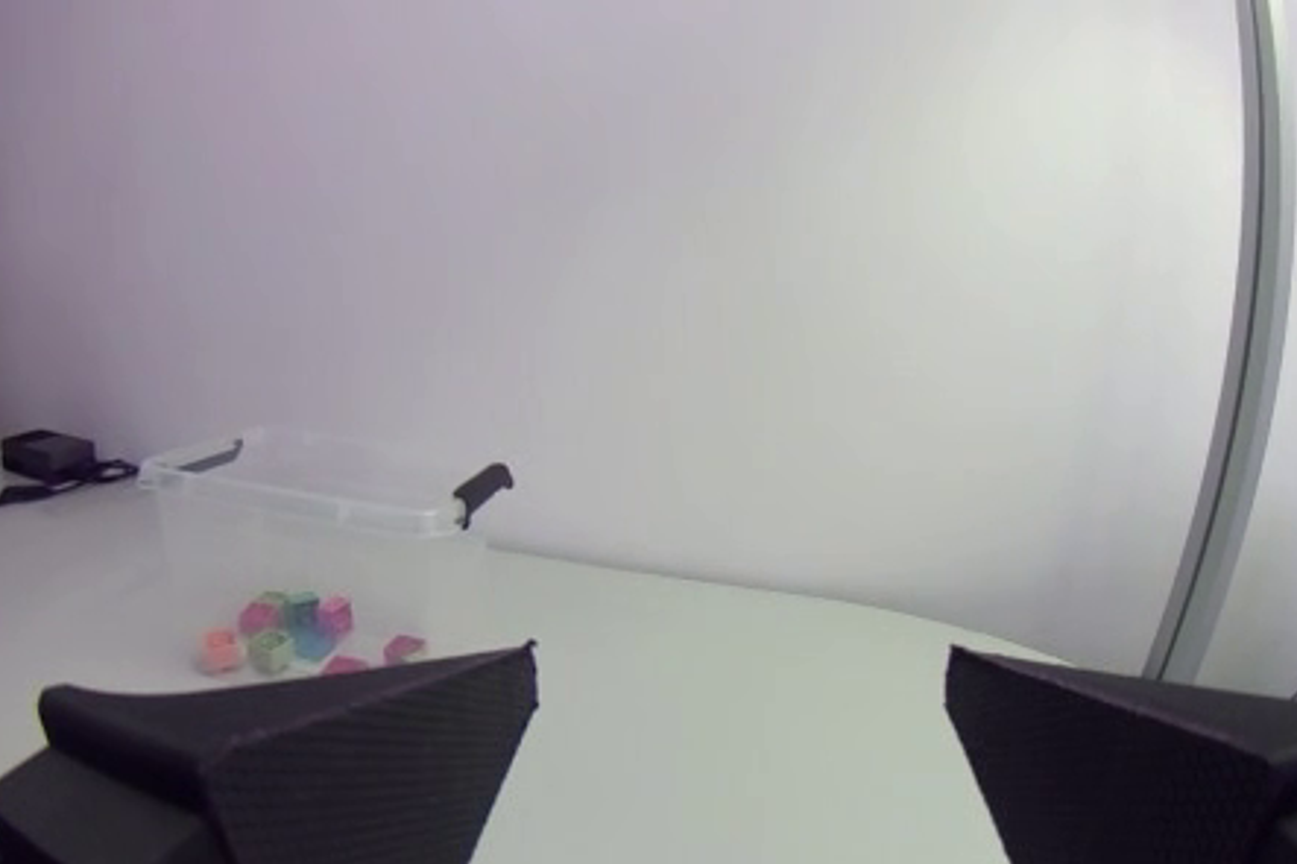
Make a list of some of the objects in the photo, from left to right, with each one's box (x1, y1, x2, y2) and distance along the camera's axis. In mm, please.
- clear plastic container: [138, 428, 483, 674]; 360 mm
- colored cube: [199, 627, 243, 674]; 401 mm
- colored cube: [249, 630, 296, 677]; 401 mm
- colored cube: [284, 592, 319, 633]; 391 mm
- colored cube: [290, 627, 337, 662]; 400 mm

